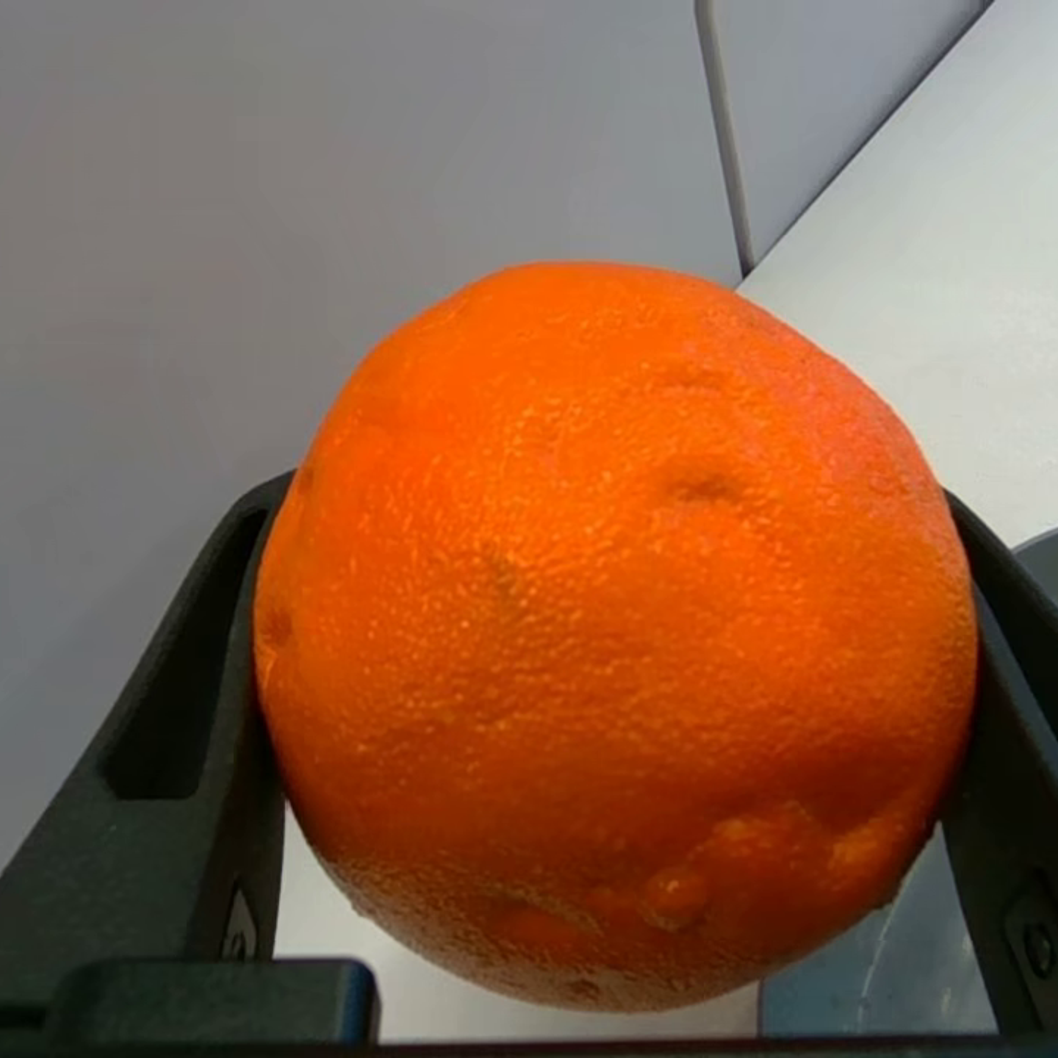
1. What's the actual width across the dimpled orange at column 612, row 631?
6.3 cm
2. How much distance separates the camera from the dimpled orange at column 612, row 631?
6.9 cm
